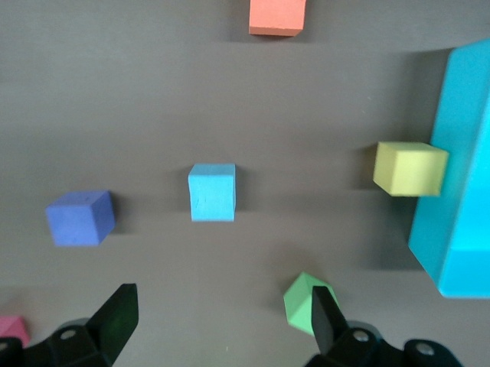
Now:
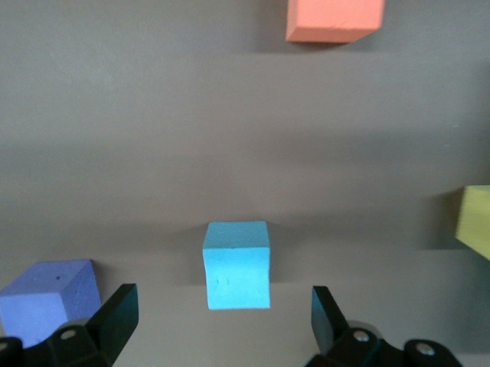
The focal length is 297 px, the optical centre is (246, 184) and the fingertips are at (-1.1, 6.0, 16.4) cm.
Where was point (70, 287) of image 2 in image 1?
[95, 204]
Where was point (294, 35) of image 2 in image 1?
[252, 31]
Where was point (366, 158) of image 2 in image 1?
[306, 120]
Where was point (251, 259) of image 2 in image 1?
[221, 184]
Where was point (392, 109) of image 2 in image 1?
[324, 85]
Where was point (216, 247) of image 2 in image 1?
[197, 174]
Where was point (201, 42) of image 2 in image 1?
[190, 33]
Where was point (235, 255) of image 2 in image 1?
[210, 181]
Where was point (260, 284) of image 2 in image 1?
[227, 203]
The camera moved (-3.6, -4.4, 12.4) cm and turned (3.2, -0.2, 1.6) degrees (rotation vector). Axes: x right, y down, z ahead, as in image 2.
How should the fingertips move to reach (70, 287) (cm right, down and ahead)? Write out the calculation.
In image 1: (95, 204)
Lens distortion: small
Corrected for the turn = (95, 204) rotated by (-3.2, 0.2, -1.6) degrees = (96, 225)
Disparity in y = 225 - 287 = -62 px
Pixels from centre = 225 - 184 = 41 px
Depth = (focal length * move down - pixels from centre * move ahead) / disparity = (297 * (-4.4) - 41 * 12.4) / (-62) = (-1306.8 - 508.4) / (-62) = -1815.2 / (-62) = 29.3 cm
Right of the camera: about -17.6 cm
Down from the camera: about 10.3 cm
From the fingertips = (right, down, depth) - fingertips = (-17.6, 10.3, 29.3) - (-1.1, 6.0, 16.4) = (-16.5, 4.3, 12.9) cm
Between the fingers? no
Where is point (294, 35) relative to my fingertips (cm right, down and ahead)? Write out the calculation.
In image 1: (252, 31)
Lens distortion: small
Corrected for the turn = (252, 31) rotated by (-3.2, 0.2, -1.6) degrees = (249, 51)
Disparity in x = 249 - 294 = -45 px
Pixels from centre = 249 - 246 = 3 px
Depth = (focal length * move right - pixels from centre * move ahead) / disparity = (297 * (-3.6) - 3 * 12.4) / (-45) = (-1069.2 - 37.2) / (-45) = -1106.4 / (-45) = 24.6 cm
Right of the camera = (x - centre x) * depth / focal length = (294 - 246) * 24.6 / 297 = 4.0 cm
Down from the camera = (y - centre y) * depth / focal length = (35 - 184) * 24.6 / 297 = -12.3 cm
From the fingertips = (right, down, depth) - fingertips = (4.0, -12.3, 24.6) - (-1.1, 6.0, 16.4) = (5.1, -18.3, 8.2) cm
Between the fingers? no
